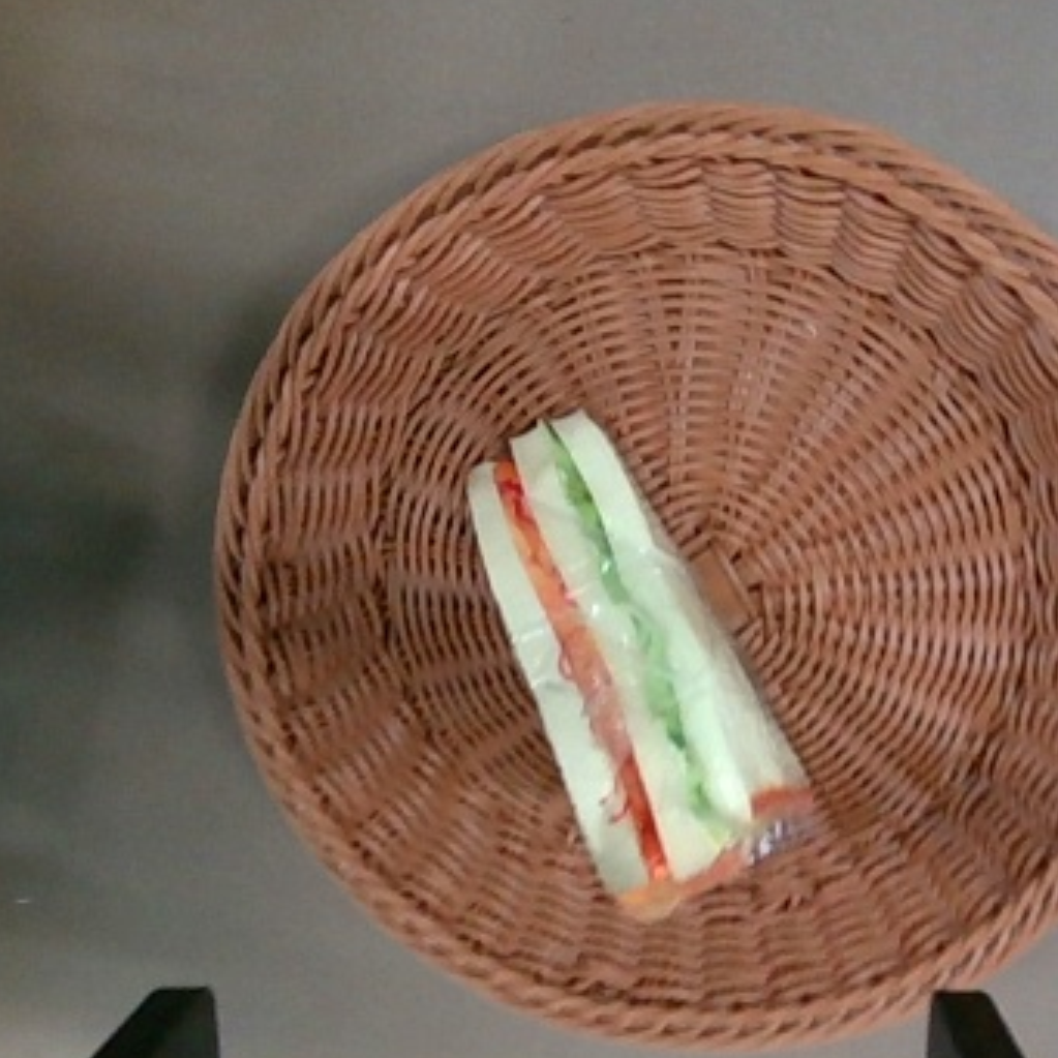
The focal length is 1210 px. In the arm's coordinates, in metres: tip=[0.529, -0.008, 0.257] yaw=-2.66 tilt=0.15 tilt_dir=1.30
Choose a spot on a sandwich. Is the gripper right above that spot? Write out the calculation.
Sandwich: at (625, 659)
Going straight down, the gripper lands at: (687, 645)
Error right in the image ≈ -0.017 m
Error up in the image ≈ -0.004 m
Image right, in the arm's axes = (cos(yaw), sin(yaw)) = (cos(-2.66), sin(-2.66)) = (-0.886, -0.463)
Image up, in the arm's axes = (-sin(yaw), cos(yaw)) = (0.463, -0.886)
Move = error right × image right + error up × image up = -0.017 × (-0.886, -0.463) + (-0.004) × (0.463, -0.886) = (0.013, 0.011) m
New position = tip + move = (0.529, -0.008) + (0.013, 0.011) = (0.542, 0.003) m
Length of the move = √(0.013² + 0.011²) = 0.017 m
Lined up (within 0.02 m)? 0.017 < 0.02, so yes
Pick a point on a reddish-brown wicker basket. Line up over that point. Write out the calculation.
Reddish-brown wicker basket: at (1037, 423)
Going straight down, the gripper lands at: (687, 645)
Error right in the image ≈ 0.100 m
Error up in the image ≈ 0.053 m
Image right, in the arm's axes = (cos(yaw), sin(yaw)) = (cos(-2.66), sin(-2.66)) = (-0.886, -0.463)
Image up, in the arm's axes = (-sin(yaw), cos(yaw)) = (0.463, -0.886)
Move = error right × image right + error up × image up = 0.100 × (-0.886, -0.463) + 0.053 × (0.463, -0.886) = (-0.064, -0.093) m
New position = tip + move = (0.529, -0.008) + (-0.064, -0.093) = (0.465, -0.101) m
Length of the move = √((-0.064)² + (-0.093)²) = 0.113 m
Lined up before moving (within 0.02 m)? 0.113 ≥ 0.02, so no
